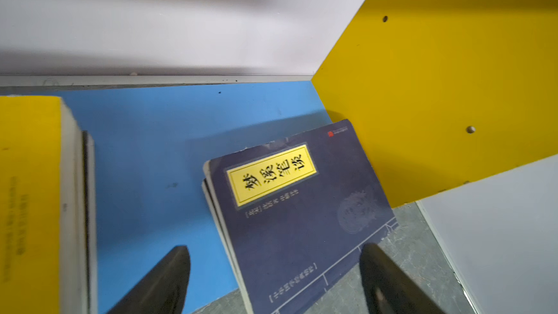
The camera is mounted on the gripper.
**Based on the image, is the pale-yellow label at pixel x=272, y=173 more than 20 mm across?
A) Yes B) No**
A

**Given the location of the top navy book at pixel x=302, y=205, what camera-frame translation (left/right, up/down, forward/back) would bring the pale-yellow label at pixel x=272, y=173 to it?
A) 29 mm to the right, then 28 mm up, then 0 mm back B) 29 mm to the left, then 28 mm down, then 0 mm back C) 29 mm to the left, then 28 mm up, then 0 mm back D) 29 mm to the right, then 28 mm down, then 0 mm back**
D

